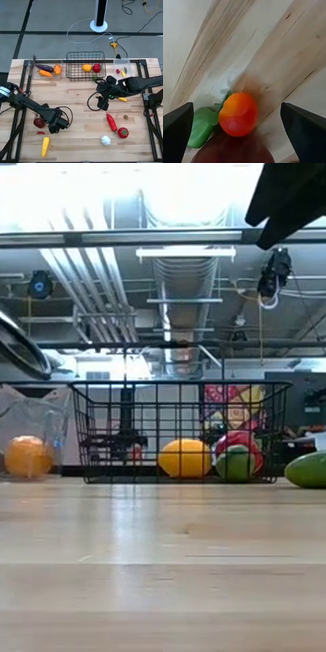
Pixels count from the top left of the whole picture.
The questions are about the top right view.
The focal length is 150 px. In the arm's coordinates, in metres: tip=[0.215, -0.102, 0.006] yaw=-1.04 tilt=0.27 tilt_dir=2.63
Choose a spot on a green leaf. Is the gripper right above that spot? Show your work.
Green leaf: at (210, 117)
Going straight down, the gripper lands at: (238, 108)
Offset right in the image ~ -0.025 m
Offset up in the image ~ -0.018 m
Image right, in the arm's axes = (cos(yaw), sin(yaw)) = (cos(-1.04), sin(-1.04)) = (0.506, -0.862)
Image up, in the arm's axes = (-sin(yaw), cos(yaw)) = (0.862, 0.506)
Move = offset right * image right + offset up * image up = -0.025 * (0.506, -0.862) + (-0.018) * (0.862, 0.506) = (-0.028, 0.012) m
Goal = tip + move = (0.215, -0.102) + (-0.028, 0.012) = (0.187, -0.090) m
Distance to move = sqrt((-0.028)**2 + 0.012**2) = 0.030 m
Lined up (within 0.02 m)? 0.030 >= 0.02, so no
